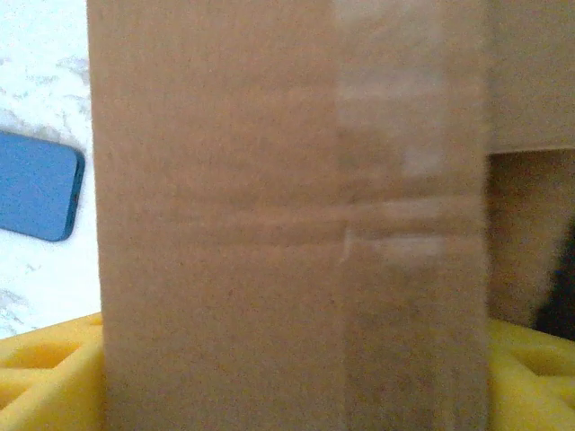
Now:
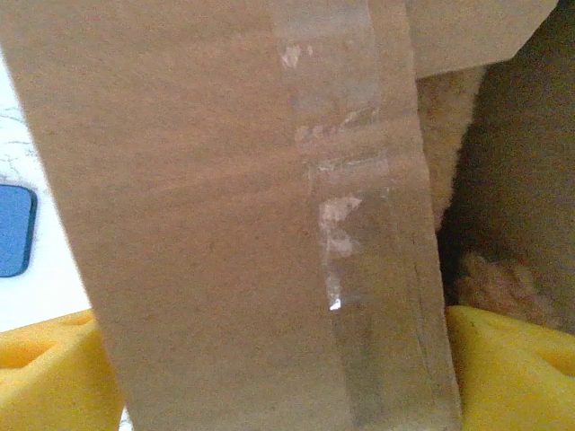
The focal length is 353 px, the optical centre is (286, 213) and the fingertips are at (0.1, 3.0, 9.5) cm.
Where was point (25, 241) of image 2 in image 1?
[68, 206]
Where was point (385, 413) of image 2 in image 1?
out of view
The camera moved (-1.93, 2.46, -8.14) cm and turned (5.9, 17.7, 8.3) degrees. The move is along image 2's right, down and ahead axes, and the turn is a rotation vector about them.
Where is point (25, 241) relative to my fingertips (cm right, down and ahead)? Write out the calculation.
Match in image 1: (68, 206)
Lens distortion: small
Without the rotation = (68, 206) rotated by (-5.9, -17.7, -8.3) degrees = (-124, 297)
Disparity in x = -124 − 25 = -149 px
Pixels from centre = -124 − 286 = -410 px
Depth = (focal length × move right − pixels from centre × move ahead) / disparity = (353 × (-1.93) − (-410) × (-8.14)) / (-149) = (-681.29 − 3337.4) / (-149) = -4018.69 / (-149) = 27.0 cm
Right of the camera ≈ -20.2 cm
Down from the camera ≈ 2.2 cm
Offset = (right, down, depth) − fingertips = (-20.2, 2.2, 27.0) − (0.1, 3.0, 9.5) = (-20.3, -0.8, 17.5) cm
Between the fingers? no
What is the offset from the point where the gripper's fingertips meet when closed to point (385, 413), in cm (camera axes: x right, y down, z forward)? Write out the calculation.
Match in image 1: out of view, so can't triangulate
Depth by eye ≈ 7.7 cm
Right of the camera = (x − centre x) × depth / focal length = (385 − 286) × 7.7 / 353 = 2.2 cm
Down from the camera = (y − centre y) × depth / focal length = (413 − 213) × 7.7 / 353 = 4.4 cm
Offset = (right, down, depth) − fingertips = (2.2, 4.4, 7.7) − (0.1, 3.0, 9.5) = (2.1, 1.4, -1.8) cm
Between the fingers? maybe
